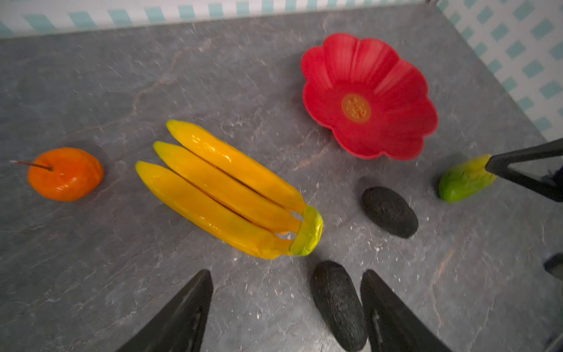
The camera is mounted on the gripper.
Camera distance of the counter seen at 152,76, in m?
Somewhere near 0.333 metres.
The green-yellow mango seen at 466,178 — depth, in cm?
32.1 centimetres.
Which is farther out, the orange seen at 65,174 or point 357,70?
I think point 357,70.
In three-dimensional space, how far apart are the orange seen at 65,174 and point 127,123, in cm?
Close to 10.3 centimetres.
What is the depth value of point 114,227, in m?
Depth: 0.248 metres.
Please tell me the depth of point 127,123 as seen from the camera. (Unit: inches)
Roughly 11.7 inches.
